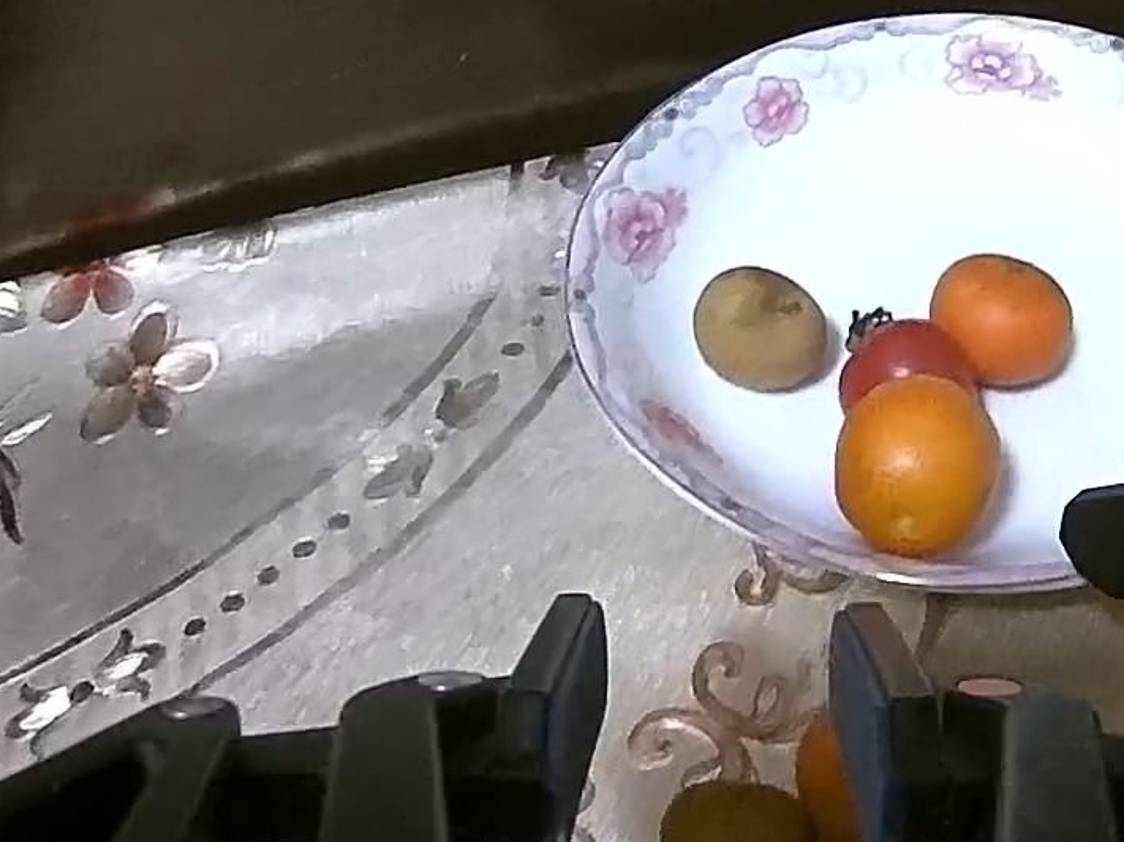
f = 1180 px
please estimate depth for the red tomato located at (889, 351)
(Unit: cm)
~23.4 centimetres

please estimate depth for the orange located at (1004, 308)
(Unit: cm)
~24.2 centimetres

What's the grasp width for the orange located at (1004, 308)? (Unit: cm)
~3.2 centimetres

